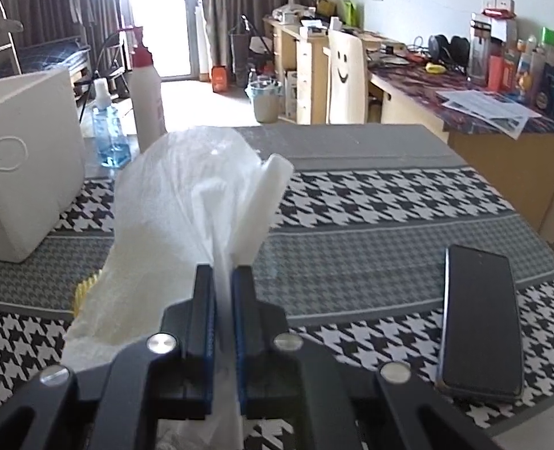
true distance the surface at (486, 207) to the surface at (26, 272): 21.1 inches
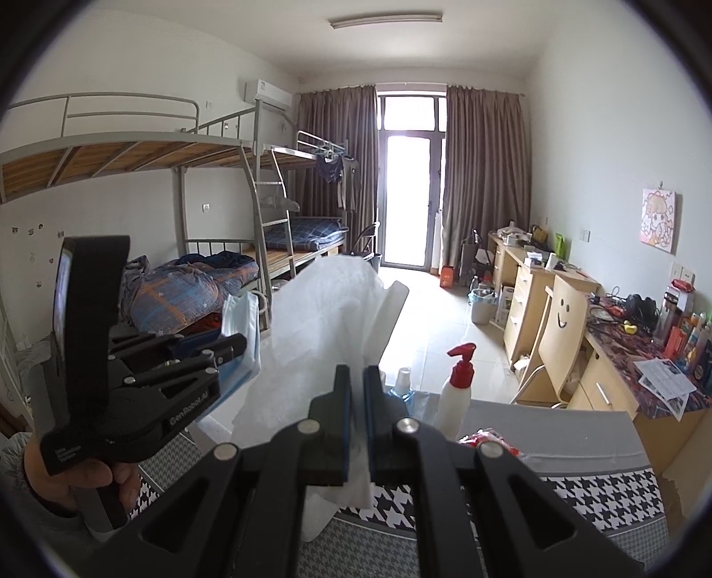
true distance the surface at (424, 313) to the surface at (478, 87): 124.0 inches
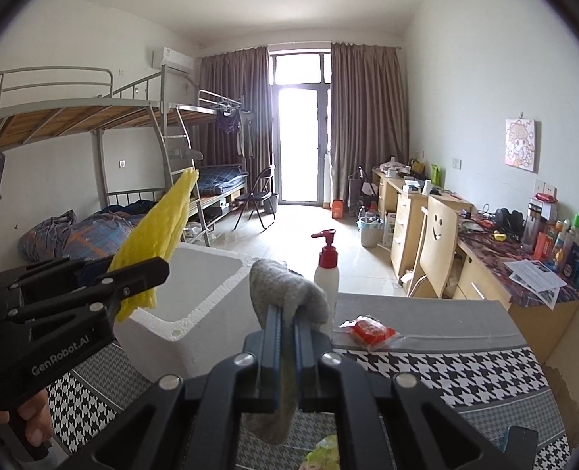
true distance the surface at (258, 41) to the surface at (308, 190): 107.1 inches
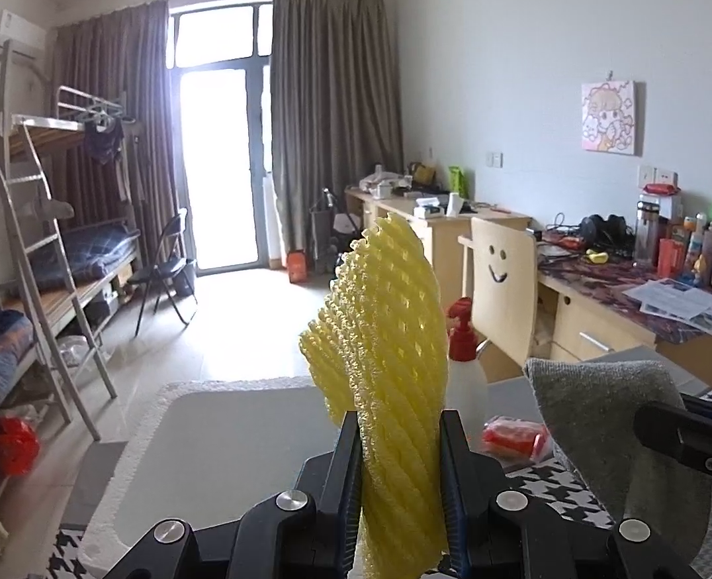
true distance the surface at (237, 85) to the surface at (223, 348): 97.6 inches
